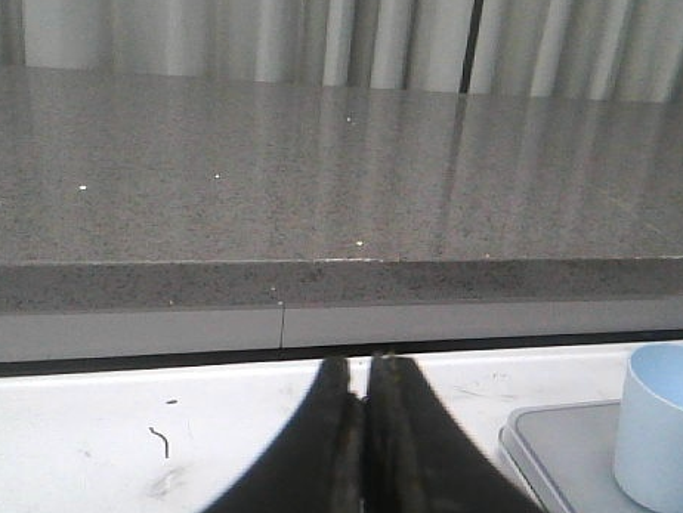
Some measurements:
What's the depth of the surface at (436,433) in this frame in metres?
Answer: About 0.092 m
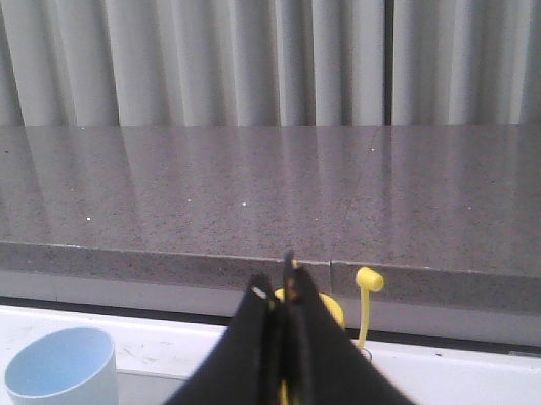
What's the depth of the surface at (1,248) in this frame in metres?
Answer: About 0.653 m
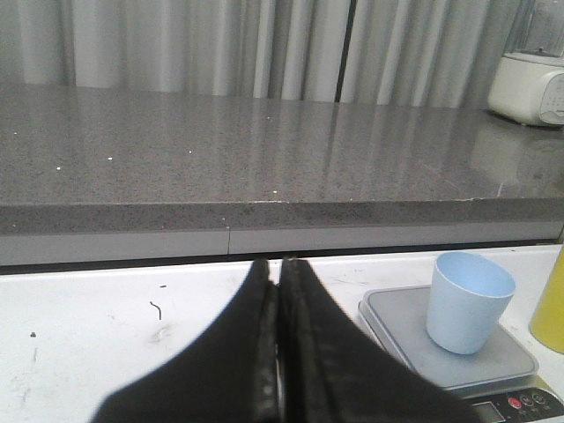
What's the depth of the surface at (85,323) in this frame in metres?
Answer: About 0.476 m
